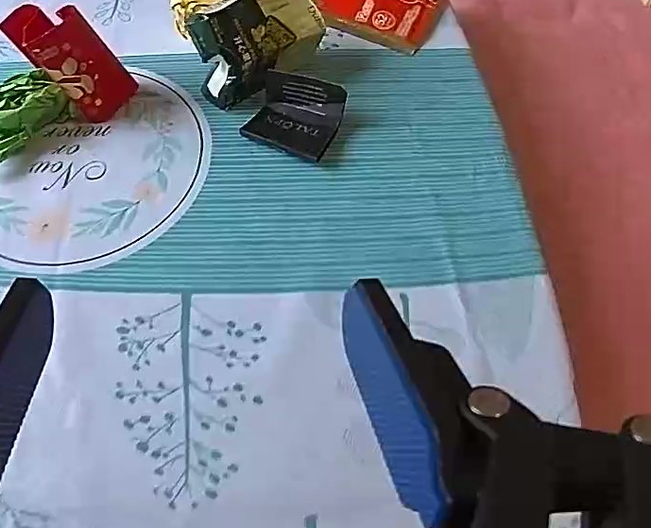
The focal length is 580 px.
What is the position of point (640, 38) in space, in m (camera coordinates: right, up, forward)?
(0.520, 0.313, 0.781)

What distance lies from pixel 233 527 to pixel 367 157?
26.8 centimetres

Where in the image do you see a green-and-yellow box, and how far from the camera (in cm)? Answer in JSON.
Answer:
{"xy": [253, 38], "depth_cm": 39.8}

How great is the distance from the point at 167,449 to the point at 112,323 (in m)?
0.086

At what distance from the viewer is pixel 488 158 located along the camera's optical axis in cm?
42.8

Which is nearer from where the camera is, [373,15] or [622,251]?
[373,15]

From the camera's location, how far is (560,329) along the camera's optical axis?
356 mm

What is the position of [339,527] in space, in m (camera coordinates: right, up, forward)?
(0.014, -0.139, 0.284)

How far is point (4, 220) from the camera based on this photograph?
363 mm

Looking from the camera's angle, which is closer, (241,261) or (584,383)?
(241,261)

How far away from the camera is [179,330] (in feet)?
1.103

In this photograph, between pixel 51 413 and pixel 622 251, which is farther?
pixel 622 251

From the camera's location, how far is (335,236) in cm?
38.2

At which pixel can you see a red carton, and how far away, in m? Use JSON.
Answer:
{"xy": [74, 66], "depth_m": 0.373}

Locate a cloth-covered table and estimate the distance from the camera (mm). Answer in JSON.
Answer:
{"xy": [310, 217], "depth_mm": 388}

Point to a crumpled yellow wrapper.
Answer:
(201, 5)

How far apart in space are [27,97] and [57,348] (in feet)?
0.642

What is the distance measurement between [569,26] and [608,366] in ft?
1.750

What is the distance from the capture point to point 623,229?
0.579 m

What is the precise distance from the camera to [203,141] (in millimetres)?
417

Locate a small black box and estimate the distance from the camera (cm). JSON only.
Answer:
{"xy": [298, 127], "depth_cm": 41.8}

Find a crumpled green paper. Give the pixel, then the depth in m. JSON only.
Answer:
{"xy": [17, 118], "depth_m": 0.374}

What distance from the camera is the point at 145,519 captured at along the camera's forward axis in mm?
275
